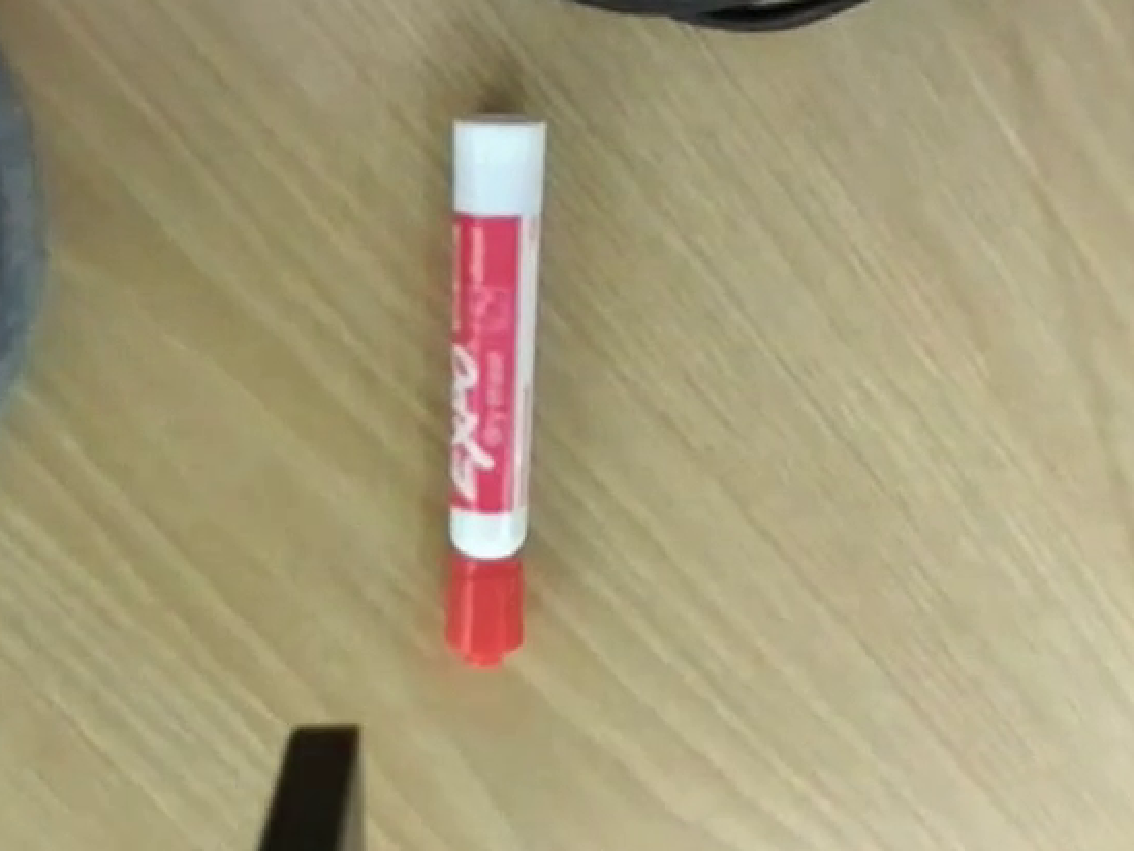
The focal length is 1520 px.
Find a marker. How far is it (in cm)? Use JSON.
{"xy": [492, 139], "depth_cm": 29.4}
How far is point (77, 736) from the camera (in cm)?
35.5
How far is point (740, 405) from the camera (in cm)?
33.9
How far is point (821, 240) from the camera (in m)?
0.327
